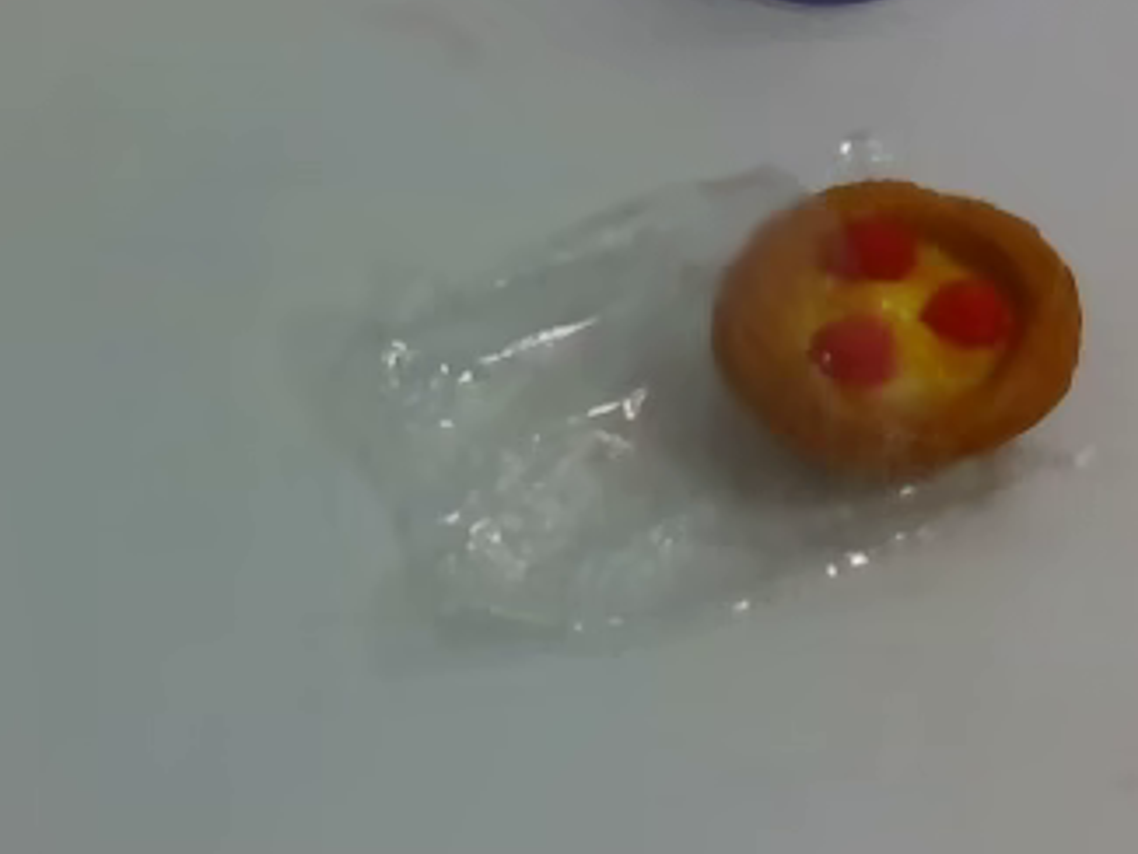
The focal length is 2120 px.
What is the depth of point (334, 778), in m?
0.41
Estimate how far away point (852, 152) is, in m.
0.52
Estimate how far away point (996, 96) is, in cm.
52.5
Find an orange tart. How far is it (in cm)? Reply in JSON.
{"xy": [894, 320], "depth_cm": 44.3}
